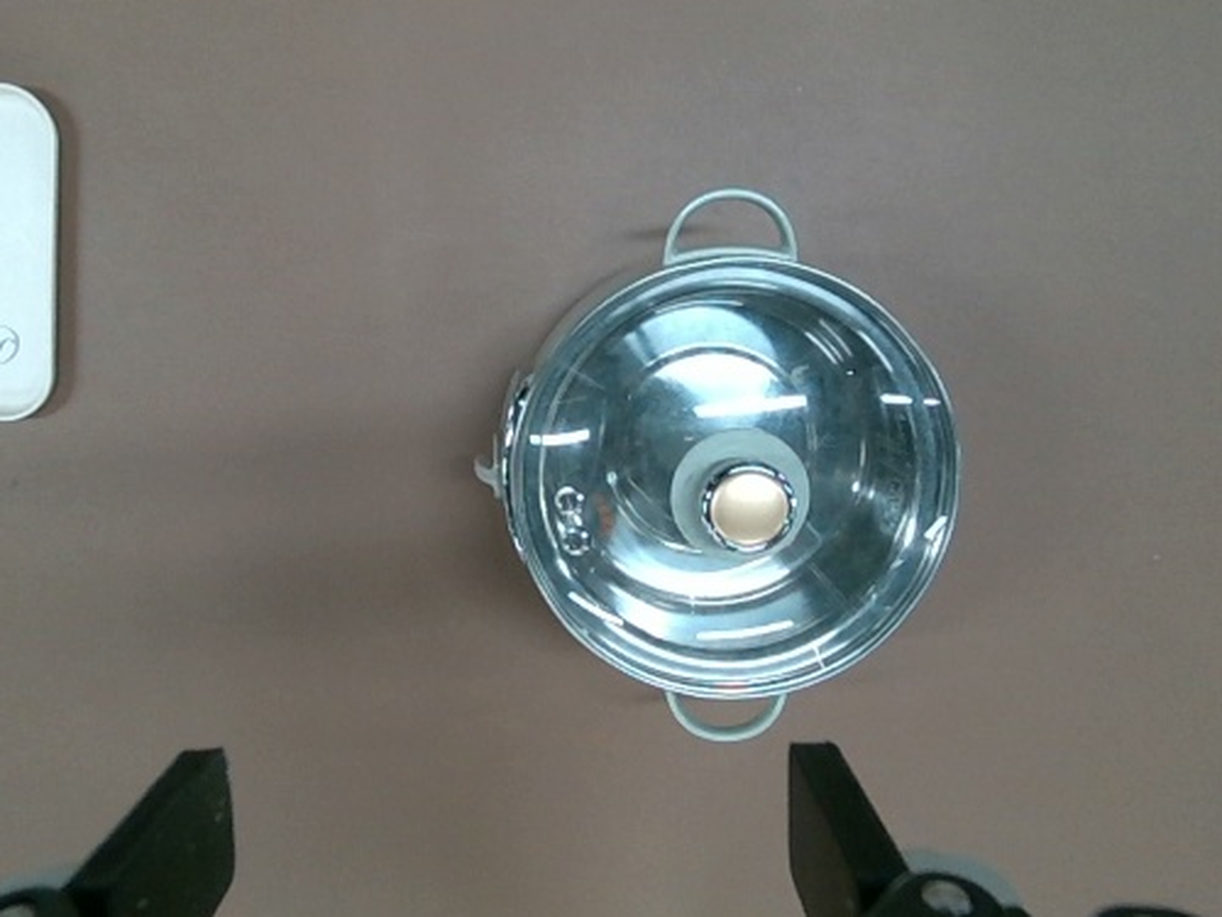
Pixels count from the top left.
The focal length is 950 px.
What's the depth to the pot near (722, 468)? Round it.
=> ~46 cm.
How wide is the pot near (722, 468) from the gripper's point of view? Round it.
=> ~24 cm.
